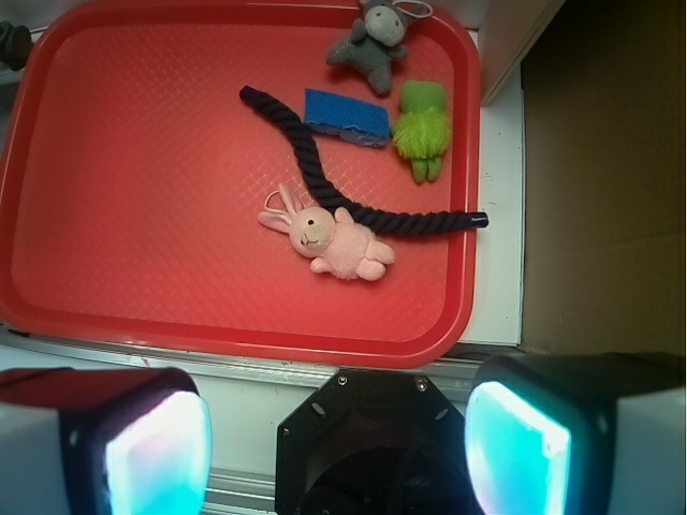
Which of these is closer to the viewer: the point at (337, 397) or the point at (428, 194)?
point at (337, 397)

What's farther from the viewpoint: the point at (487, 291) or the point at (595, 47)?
point at (487, 291)

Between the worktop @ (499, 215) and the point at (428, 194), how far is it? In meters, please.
0.063

